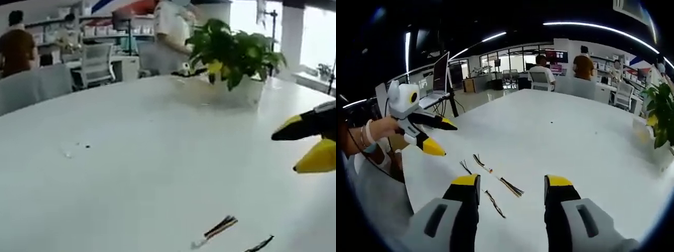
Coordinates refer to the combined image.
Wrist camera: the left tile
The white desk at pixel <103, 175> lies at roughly 37.2 cm from the camera.
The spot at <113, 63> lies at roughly 309.7 cm from the camera.
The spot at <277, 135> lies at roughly 23.7 cm from the camera.
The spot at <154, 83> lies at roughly 114.7 cm from the camera.
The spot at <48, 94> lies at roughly 111.3 cm from the camera.
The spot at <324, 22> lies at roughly 359.7 cm from the camera.
